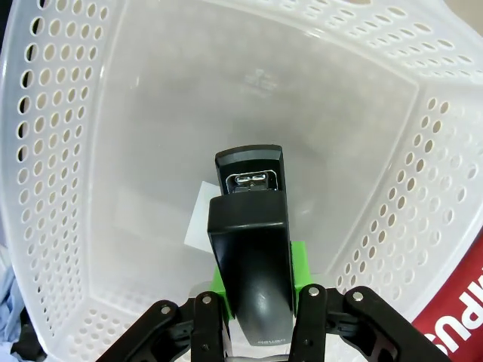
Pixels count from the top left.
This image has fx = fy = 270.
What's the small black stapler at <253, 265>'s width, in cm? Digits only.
2.7
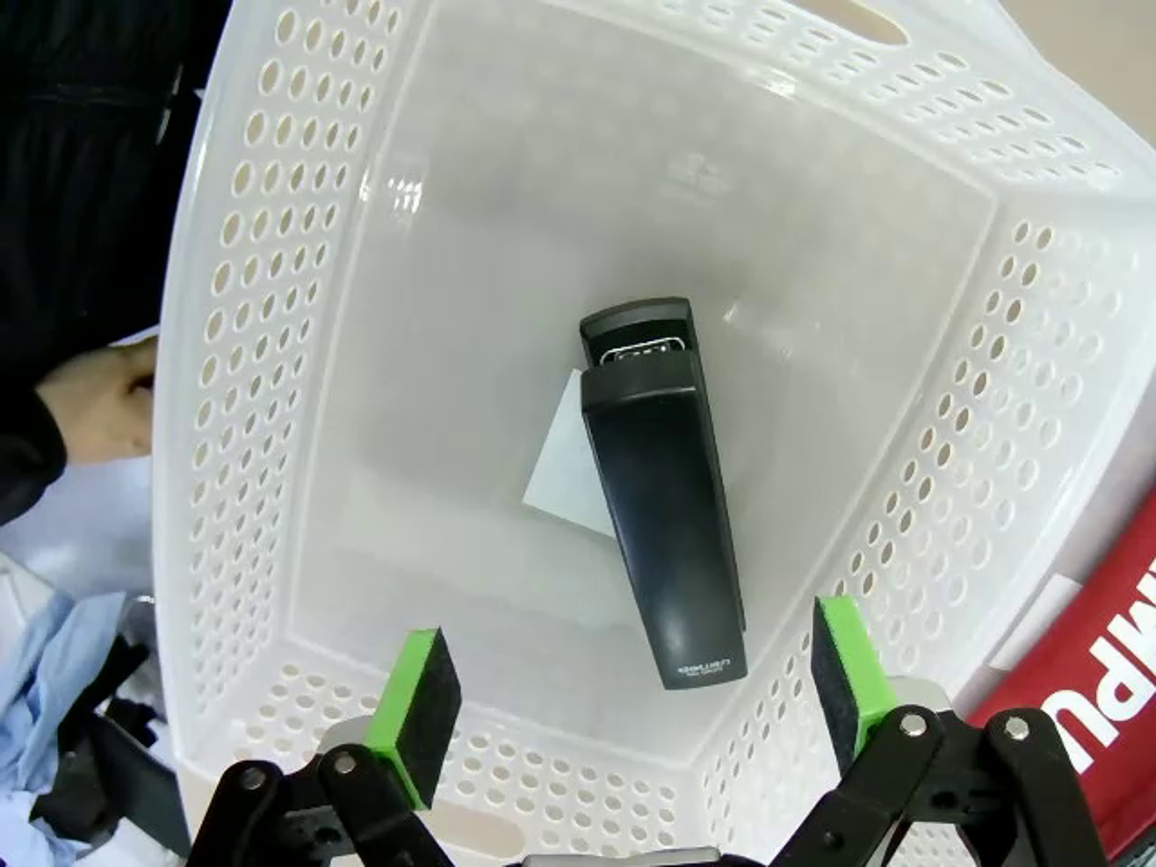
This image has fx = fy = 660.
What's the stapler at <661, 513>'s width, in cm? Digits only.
2.9
